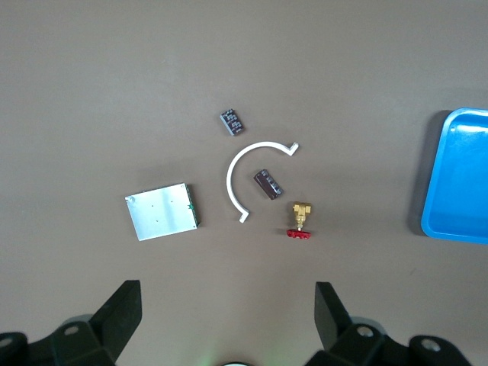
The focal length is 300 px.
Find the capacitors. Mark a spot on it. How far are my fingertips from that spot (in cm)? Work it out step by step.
Where the fingertips would meet: at (227, 298), depth ≈ 16.4 cm
Capacitors: at (232, 121), depth ≈ 58.7 cm
Ahead = object depth - fingertip depth = 58.7 - 16.4 = 42.3 cm
Right of the fingertips ≈ -1.6 cm
Down from the fingertips ≈ -19.0 cm
Distance = √(ahead² + right² + down²) = √(42.3² + (-1.6)² + (-19.0)²) = 46.4 cm
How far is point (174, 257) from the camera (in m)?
0.67
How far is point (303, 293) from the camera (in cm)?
67.2
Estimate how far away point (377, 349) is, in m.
0.10
